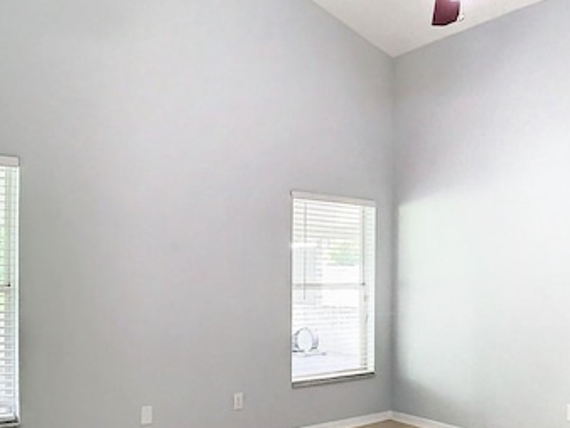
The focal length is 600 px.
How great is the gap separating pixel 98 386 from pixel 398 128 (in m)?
3.45

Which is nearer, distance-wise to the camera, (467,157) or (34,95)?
(34,95)

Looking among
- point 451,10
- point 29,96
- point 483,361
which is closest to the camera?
point 451,10

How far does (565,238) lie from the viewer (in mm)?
4184

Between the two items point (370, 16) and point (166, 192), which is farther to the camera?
point (370, 16)

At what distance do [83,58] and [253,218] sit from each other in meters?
1.58

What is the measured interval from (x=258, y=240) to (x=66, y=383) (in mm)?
1723

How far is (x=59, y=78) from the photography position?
13.1ft

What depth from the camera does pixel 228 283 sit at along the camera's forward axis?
4.52 metres

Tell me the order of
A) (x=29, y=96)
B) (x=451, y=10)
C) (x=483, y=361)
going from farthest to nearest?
(x=483, y=361) > (x=29, y=96) > (x=451, y=10)

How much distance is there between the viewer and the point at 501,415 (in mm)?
4450

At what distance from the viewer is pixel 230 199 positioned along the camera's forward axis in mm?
4591

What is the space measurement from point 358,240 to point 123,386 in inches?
96.5

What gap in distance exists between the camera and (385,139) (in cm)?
564

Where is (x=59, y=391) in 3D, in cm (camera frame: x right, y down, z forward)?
(-141, 113, 378)

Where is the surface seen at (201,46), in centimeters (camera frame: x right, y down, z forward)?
(-59, -119, 456)

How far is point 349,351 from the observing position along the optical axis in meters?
5.32

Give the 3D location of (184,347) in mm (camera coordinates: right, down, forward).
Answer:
(-715, 970, 4279)

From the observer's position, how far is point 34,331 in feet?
12.2

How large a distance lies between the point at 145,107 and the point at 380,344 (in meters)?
2.89

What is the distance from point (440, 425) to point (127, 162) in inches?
131

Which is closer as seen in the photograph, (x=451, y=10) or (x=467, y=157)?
(x=451, y=10)

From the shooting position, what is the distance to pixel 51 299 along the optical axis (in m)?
3.80
